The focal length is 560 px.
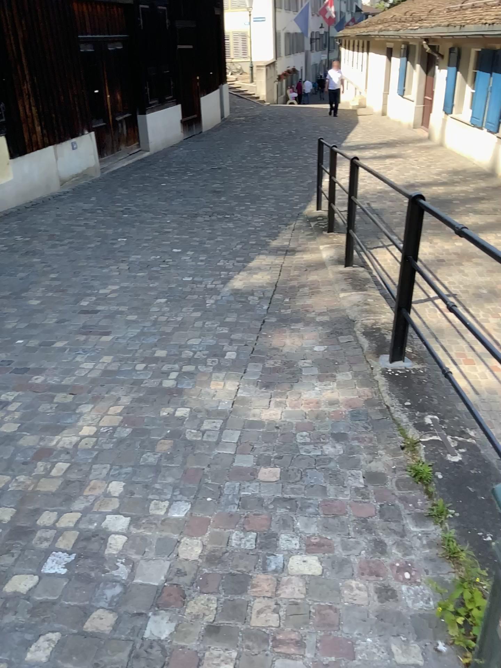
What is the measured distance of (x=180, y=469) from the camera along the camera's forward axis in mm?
2439

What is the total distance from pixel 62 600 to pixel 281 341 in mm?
2226

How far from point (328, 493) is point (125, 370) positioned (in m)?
1.60

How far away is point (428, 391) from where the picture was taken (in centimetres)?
294

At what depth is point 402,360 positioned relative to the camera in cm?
326

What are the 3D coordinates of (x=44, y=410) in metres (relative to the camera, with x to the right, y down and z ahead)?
(-1.10, 0.41, 2.96)

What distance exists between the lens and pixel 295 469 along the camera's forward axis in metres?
2.41

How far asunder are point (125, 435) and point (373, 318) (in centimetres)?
205

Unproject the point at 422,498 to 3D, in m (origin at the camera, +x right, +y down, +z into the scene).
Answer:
(0.68, 0.66, 2.20)

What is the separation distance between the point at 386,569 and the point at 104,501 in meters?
1.12

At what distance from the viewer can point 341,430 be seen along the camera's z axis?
2.69 metres

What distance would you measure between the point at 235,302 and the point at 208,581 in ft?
9.19

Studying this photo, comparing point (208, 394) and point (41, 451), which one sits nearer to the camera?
point (41, 451)

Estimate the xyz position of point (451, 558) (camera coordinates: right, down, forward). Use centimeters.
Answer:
(68, 77, 190)

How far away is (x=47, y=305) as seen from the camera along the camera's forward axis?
4.56m

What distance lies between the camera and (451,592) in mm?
1762

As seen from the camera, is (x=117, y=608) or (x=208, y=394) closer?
(x=117, y=608)

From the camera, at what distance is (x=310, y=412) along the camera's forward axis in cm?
286

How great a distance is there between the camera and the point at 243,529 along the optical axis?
81.9 inches

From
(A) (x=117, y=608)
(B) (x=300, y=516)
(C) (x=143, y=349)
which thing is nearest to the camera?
(A) (x=117, y=608)

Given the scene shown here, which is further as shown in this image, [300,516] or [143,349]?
[143,349]

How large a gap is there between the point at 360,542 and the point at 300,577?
0.28m

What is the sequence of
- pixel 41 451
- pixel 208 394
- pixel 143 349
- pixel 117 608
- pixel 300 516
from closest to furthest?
pixel 117 608, pixel 300 516, pixel 41 451, pixel 208 394, pixel 143 349
